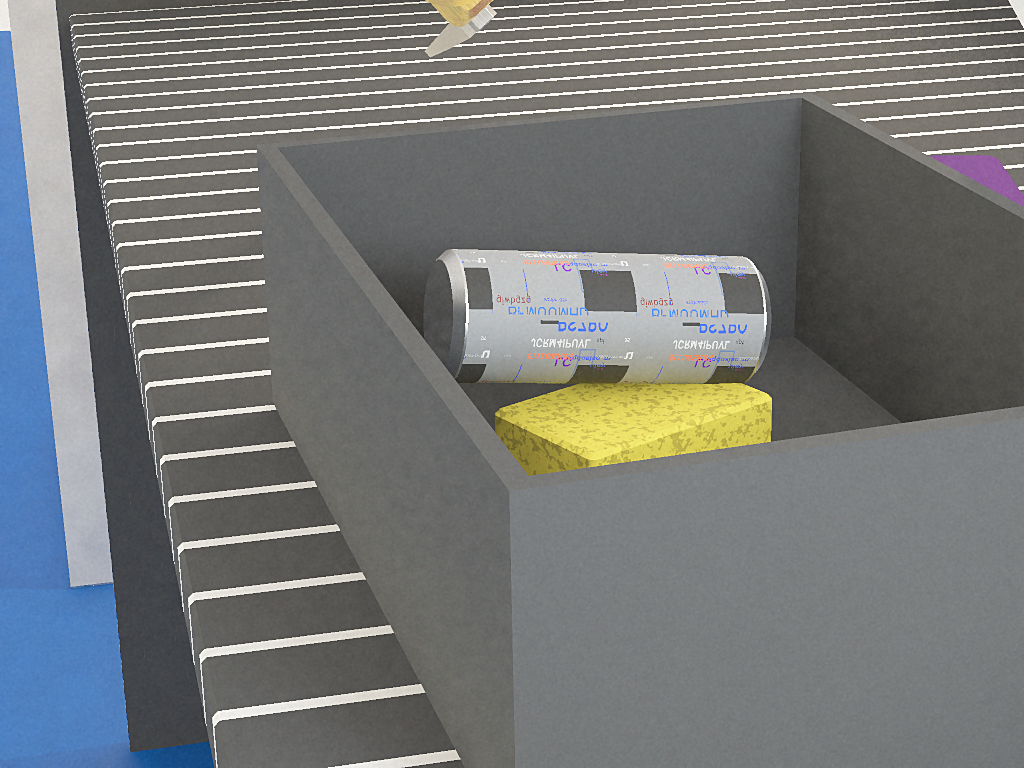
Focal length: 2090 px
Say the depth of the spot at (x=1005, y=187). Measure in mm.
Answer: The spot at (x=1005, y=187) lies at roughly 1242 millimeters from the camera.
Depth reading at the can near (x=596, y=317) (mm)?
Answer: From the lens, the can near (x=596, y=317) is about 823 millimeters away.
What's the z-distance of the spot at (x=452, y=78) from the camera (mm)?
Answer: From the viewpoint of this photo, the spot at (x=452, y=78) is 1529 millimeters away.
